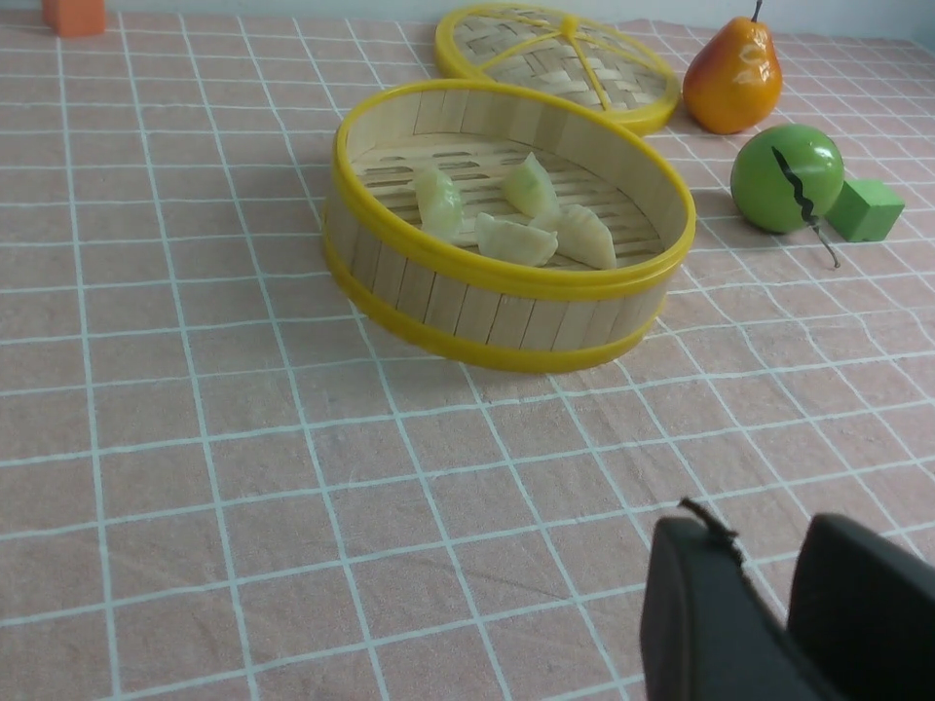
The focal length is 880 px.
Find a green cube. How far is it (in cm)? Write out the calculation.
Position in the image: (866, 210)
Endpoints: (849, 241), (882, 182)
Apparent size = sqrt((882 - 849)**2 + (241 - 182)**2) = 68 px
Actual size ~ 5.1 cm
Depth = focal length * actual size / apparent size = 880 * 5.1 / 68 = 66.0 cm
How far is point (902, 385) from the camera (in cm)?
57.6
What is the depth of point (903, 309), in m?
0.643
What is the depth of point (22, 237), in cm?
50.9
